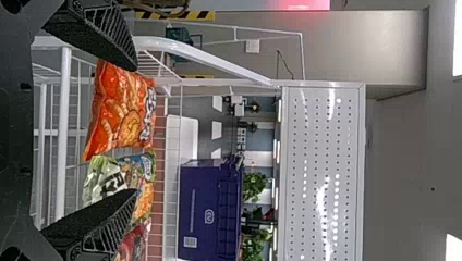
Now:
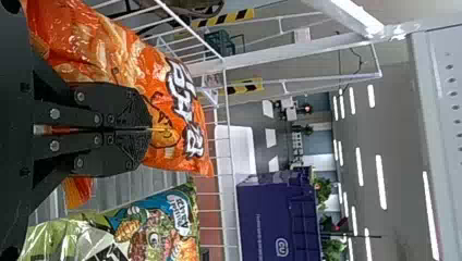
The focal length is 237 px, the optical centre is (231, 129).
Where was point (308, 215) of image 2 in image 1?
[232, 193]
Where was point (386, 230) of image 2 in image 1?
hidden
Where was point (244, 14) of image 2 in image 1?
[205, 15]
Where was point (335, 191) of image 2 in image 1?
[268, 186]
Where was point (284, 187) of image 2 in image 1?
[217, 170]
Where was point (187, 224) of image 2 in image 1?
[150, 174]
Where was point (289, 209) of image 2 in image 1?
[218, 187]
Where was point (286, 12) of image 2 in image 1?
[242, 23]
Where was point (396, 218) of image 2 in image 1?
hidden
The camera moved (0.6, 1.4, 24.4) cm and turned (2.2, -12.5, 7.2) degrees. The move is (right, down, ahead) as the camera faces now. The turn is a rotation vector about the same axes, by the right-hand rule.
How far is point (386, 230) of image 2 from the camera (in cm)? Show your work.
Same point in image 1: hidden, so can't triangulate
Depth by eye ≈ 502.8 cm
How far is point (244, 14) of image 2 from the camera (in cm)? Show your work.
Same point in image 1: (205, 15)
Lens distortion: small
Corrected for the turn = (205, 15) rotated by (-2.2, 12.5, -7.2) degrees = (244, 28)
Parallax in y = 28 - 14 = 14 px
Pixels from centre = 28 - 129 = -101 px
Depth = (focal length × move down - pixels from centre × move ahead) / parallax = (237 × 1.4 - (-101) × 24.4) / 14 = (331.8 - (-2464.4)) / 14 = 2796.2 / 14 = 199.7 cm
